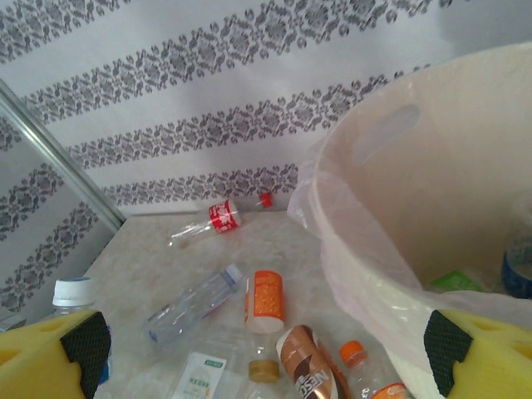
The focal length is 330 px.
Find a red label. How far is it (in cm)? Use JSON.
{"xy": [220, 212], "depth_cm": 66.9}
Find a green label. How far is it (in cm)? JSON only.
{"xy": [211, 363], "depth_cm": 43.6}
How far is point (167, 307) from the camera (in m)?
0.610
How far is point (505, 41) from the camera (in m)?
0.383
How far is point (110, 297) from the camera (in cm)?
69.5
